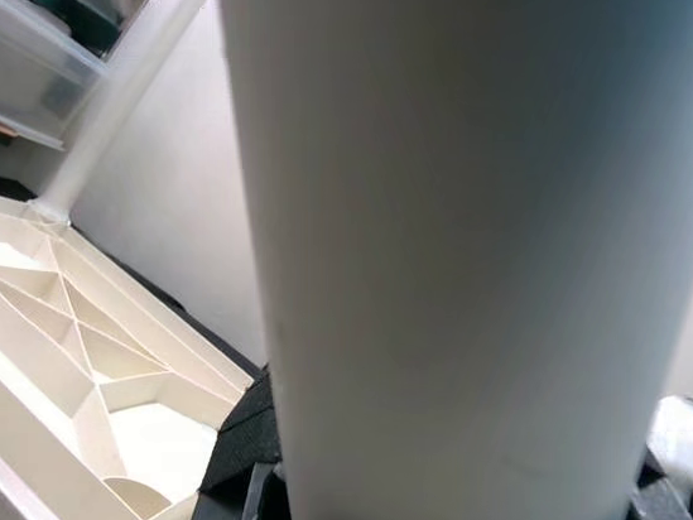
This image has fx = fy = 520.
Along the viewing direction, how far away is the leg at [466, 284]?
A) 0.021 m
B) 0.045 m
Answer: B) 0.045 m
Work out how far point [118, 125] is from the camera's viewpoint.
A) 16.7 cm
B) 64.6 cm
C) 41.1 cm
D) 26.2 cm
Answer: B) 64.6 cm
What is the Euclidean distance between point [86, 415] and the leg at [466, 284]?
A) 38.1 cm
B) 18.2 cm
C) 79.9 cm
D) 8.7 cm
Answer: A) 38.1 cm
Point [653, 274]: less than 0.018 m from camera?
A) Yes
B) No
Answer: B) No
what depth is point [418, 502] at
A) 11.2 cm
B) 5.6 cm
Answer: B) 5.6 cm
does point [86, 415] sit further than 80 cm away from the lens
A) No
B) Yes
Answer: A) No
